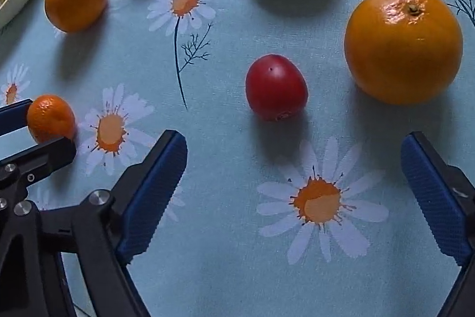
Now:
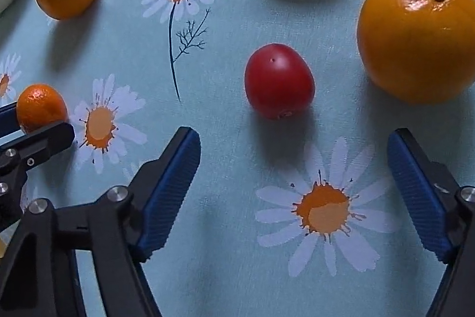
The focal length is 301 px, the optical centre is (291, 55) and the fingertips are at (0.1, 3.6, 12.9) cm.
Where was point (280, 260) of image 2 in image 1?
[280, 248]
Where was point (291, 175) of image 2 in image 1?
[289, 171]
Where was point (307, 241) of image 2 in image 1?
[304, 230]
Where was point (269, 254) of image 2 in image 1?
[270, 244]
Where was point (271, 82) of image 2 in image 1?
[269, 89]
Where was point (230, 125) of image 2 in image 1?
[232, 127]
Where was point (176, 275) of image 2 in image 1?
[183, 267]
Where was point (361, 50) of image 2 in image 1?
[348, 60]
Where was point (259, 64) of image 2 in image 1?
[258, 73]
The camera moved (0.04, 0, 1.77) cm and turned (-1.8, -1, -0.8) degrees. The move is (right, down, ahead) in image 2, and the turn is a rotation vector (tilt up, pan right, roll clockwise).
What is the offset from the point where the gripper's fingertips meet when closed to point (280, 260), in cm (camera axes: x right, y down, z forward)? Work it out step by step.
Match in image 1: (280, 248)
Lens distortion: too large to triangulate
Depth ≈ 11.1 cm
Right of the camera ≈ -0.5 cm
Down from the camera ≈ 9.0 cm
From the fingertips = (right, down, depth) - fingertips = (-0.5, 9.0, 11.1) - (0.1, 3.6, 12.9) = (-0.6, 5.4, -1.8) cm
Would closing now pinch that exact spot? no
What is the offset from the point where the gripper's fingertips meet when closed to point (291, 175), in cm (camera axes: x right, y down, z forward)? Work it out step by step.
Match in image 1: (289, 171)
Lens distortion: small
With the camera's turn undone = (289, 171) rotated by (1.8, 1, 0.8) degrees = (293, 160)
Disparity in y = 160 - 175 = -15 px
Pixels from centre = 160 - 55 = 105 px
Depth = (focal length · move down - pixels from centre · move ahead) / disparity = (301 · 0 - 105 · 1.77) / (-15) = (0 - 185.85) / (-15) = -185.85 / (-15) = 12.4 cm
Right of the camera ≈ 0.0 cm
Down from the camera ≈ 5.2 cm
From the fingertips = (right, down, depth) - fingertips = (0.0, 5.2, 12.4) - (0.1, 3.6, 12.9) = (-0.1, 1.6, -0.5) cm
Would closing now pinch that exact spot? maybe
